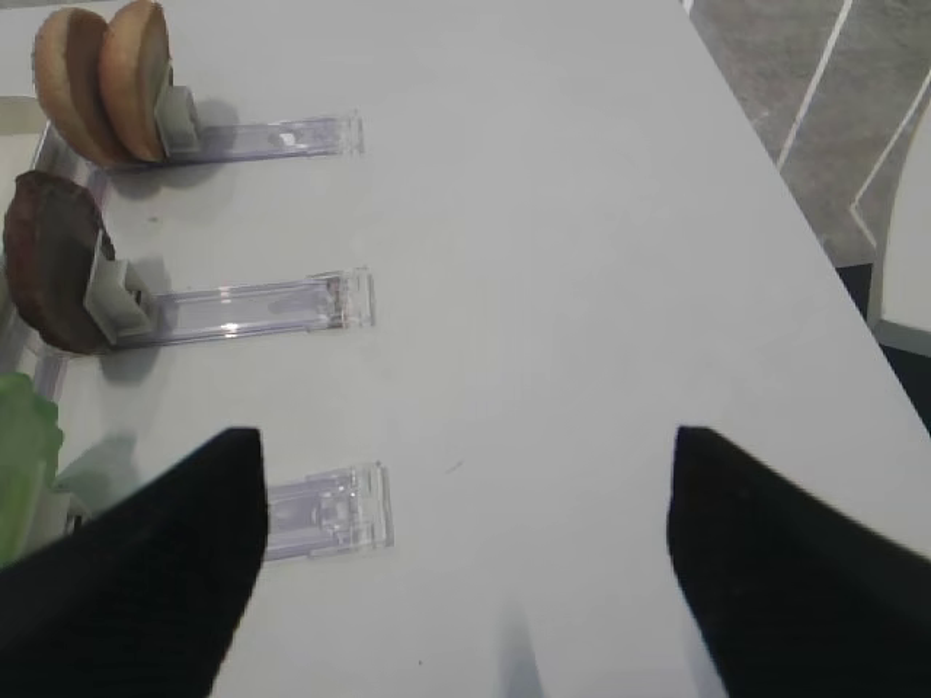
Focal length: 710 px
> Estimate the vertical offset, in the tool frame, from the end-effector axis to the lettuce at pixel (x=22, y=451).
down 3.2 inches
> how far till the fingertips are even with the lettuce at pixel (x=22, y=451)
5.6 inches
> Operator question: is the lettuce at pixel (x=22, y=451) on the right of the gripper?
no
